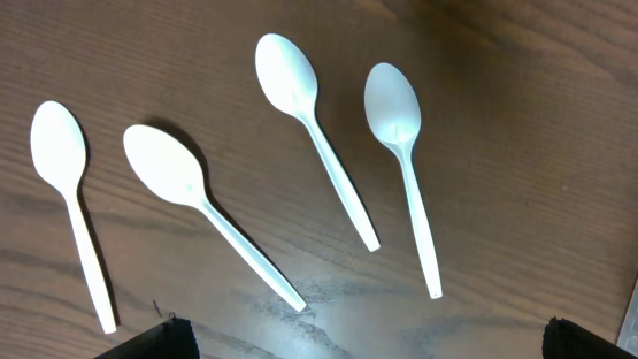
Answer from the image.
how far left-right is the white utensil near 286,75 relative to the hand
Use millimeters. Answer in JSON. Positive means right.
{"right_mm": -54}
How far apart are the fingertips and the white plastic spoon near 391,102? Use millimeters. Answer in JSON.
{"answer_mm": 197}
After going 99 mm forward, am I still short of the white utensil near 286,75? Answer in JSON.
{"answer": true}
